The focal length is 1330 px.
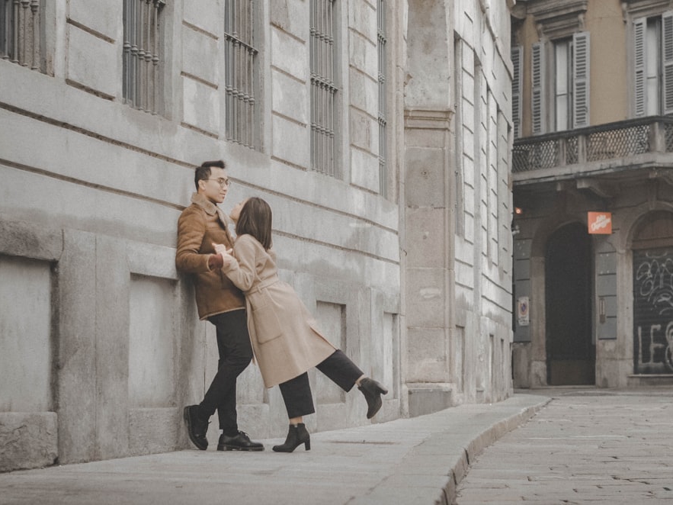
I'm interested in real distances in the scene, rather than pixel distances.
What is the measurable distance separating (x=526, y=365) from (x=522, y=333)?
2.65 feet

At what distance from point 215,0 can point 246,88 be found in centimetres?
107

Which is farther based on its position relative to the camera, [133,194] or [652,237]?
[652,237]

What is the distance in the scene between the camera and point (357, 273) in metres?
13.3

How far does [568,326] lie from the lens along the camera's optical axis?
3437cm

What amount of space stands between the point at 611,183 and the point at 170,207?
82.2 feet

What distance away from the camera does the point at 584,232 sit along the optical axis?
34527mm

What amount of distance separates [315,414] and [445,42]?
8253 millimetres

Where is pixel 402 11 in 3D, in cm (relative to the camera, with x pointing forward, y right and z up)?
(1587, 79, 288)

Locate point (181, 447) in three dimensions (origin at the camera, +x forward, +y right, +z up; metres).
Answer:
(8.90, -1.04, -1.31)

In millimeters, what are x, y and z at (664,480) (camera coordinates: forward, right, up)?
(8073, 1988, -1385)

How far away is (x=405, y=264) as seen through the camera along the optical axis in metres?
17.1

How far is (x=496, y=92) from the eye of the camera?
25.5 metres

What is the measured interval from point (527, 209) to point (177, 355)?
87.4 ft

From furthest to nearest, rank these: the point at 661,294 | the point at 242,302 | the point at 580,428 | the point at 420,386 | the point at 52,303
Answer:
the point at 661,294 → the point at 420,386 → the point at 580,428 → the point at 242,302 → the point at 52,303

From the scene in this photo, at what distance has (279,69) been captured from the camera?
449 inches

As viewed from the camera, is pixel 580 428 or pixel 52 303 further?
pixel 580 428

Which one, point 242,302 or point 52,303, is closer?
point 52,303

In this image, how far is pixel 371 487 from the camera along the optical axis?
6.27m

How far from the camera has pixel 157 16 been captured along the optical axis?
9.23m

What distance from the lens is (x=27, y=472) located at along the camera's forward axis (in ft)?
22.5

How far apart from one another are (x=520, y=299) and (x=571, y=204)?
2.76m

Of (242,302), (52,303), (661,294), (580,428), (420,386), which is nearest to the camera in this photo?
(52,303)
